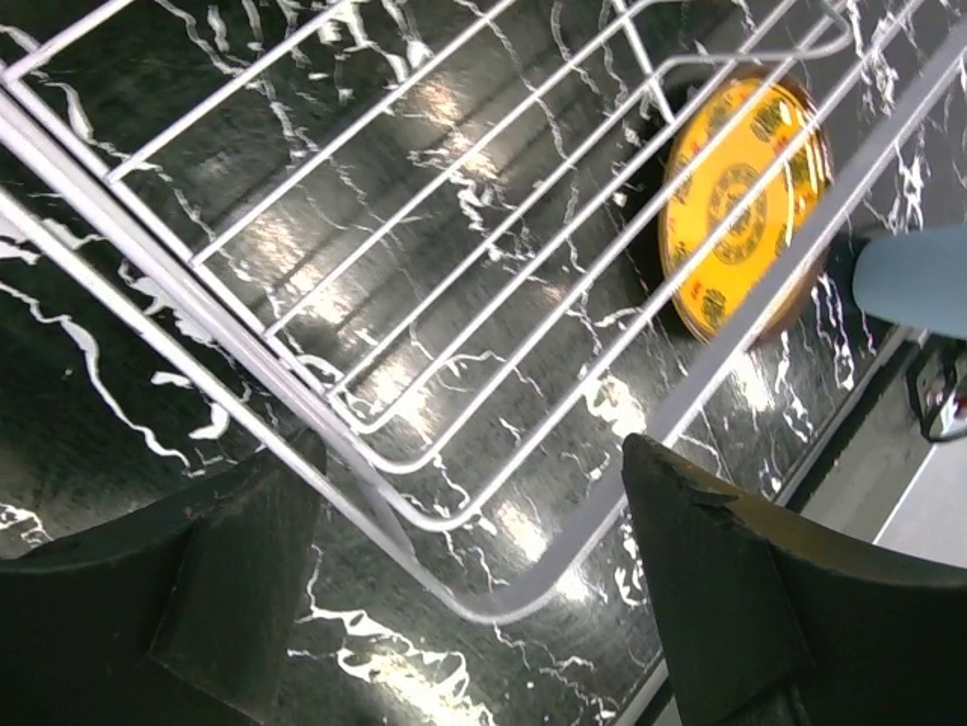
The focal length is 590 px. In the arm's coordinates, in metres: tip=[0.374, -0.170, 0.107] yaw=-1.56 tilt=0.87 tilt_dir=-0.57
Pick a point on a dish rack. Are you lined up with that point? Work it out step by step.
Dish rack: at (266, 344)
Spot straight below the gripper: (348, 382)
Offset right in the picture ≈ -0.029 m
Offset up in the picture ≈ 0.016 m
Picture right, in the arm's axes = (cos(yaw), sin(yaw)) = (cos(-1.56), sin(-1.56)) = (0.011, -1.000)
Picture up, in the arm's axes = (-sin(yaw), cos(yaw)) = (1.000, 0.011)
Move = offset right × picture right + offset up × picture up = -0.029 × (0.011, -1.000) + 0.016 × (1.000, 0.011) = (0.016, 0.029) m
New position = tip + move = (0.374, -0.170) + (0.016, 0.029) = (0.390, -0.141) m
Distance to move = √(0.016² + 0.029²) = 0.033 m
Lined up (within 0.02 m)? 0.033 ≥ 0.02, so no
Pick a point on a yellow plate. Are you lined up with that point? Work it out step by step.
Yellow plate: at (719, 283)
Spot straight below the gripper: (348, 382)
Offset right in the picture ≈ 0.217 m
Offset up in the picture ≈ 0.037 m
Picture right, in the arm's axes = (cos(yaw), sin(yaw)) = (cos(-1.56), sin(-1.56)) = (0.011, -1.000)
Picture up, in the arm's axes = (-sin(yaw), cos(yaw)) = (1.000, 0.011)
Move = offset right × picture right + offset up × picture up = 0.217 × (0.011, -1.000) + 0.037 × (1.000, 0.011) = (0.039, -0.217) m
New position = tip + move = (0.374, -0.170) + (0.039, -0.217) = (0.413, -0.387) m
Distance to move = √(0.039² + (-0.217)²) = 0.220 m
Lined up (within 0.02 m)? 0.220 ≥ 0.02, so no
